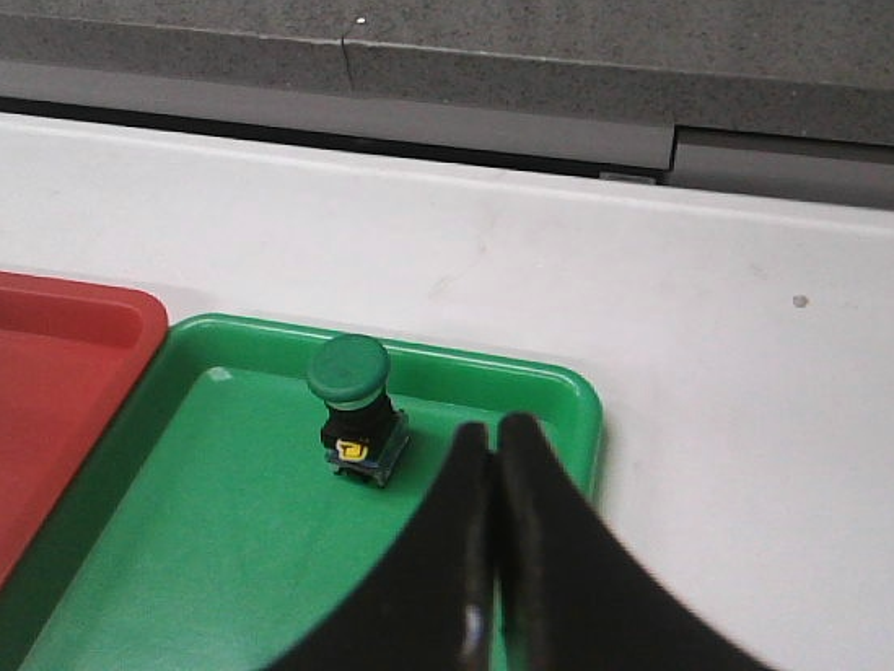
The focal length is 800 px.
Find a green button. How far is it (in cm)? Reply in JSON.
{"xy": [347, 377], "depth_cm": 36.4}
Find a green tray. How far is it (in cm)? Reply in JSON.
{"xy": [205, 533], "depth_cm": 39.7}
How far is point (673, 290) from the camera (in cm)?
49.6
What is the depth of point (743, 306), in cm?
48.4
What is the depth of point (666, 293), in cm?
49.4
